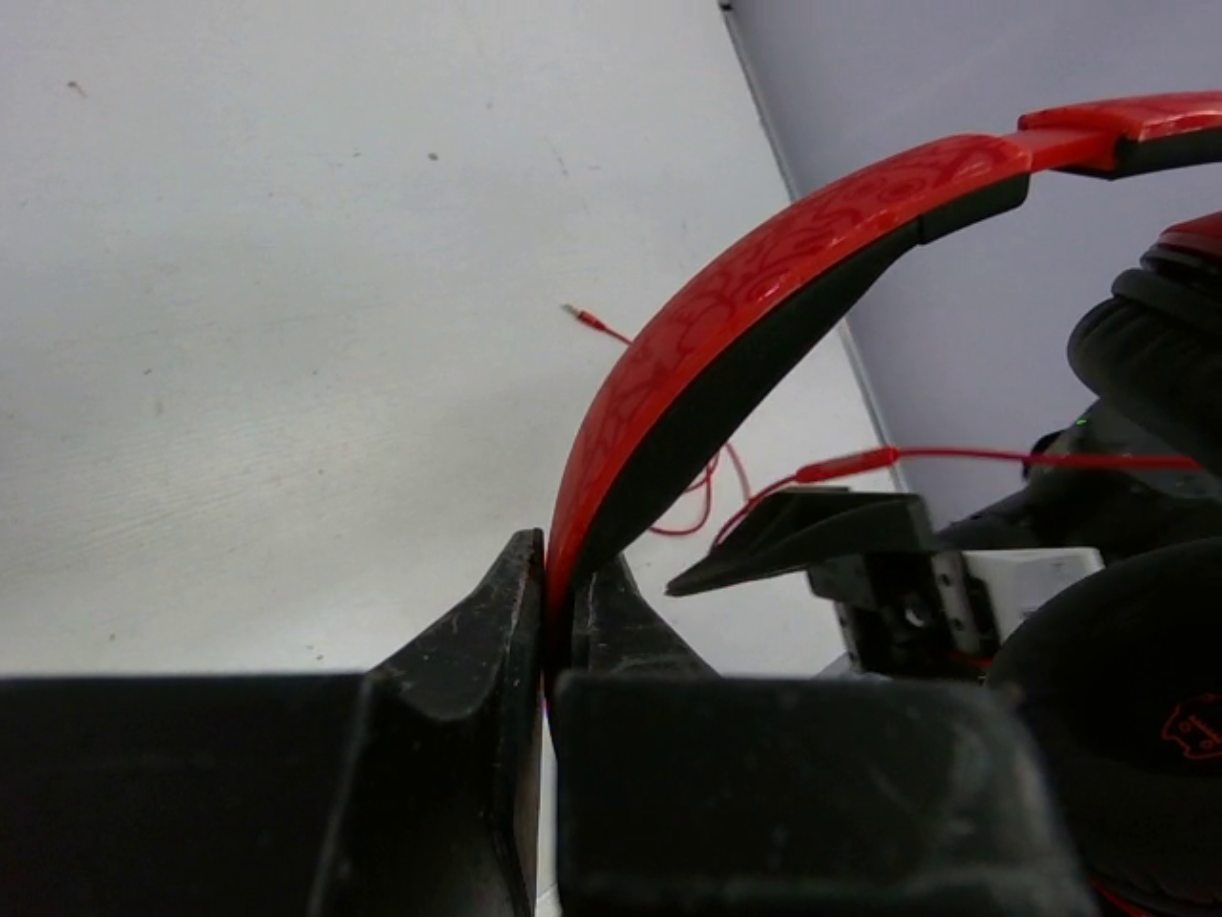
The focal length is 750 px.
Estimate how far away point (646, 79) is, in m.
0.664
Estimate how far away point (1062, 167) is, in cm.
9.5
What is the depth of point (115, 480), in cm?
37.6
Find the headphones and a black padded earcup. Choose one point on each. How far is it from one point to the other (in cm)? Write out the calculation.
Headphones: at (1104, 677), depth: about 15.3 cm
Black padded earcup: at (1152, 363), depth: about 11.6 cm
Difference across the image: about 6.2 cm
Depth difference = 15.3 - 11.6 = 3.7 cm
Total distance = sqrt(difference across the image^2 + depth difference^2) = sqrt(6.2^2 + 3.7^2) = 7.2 cm
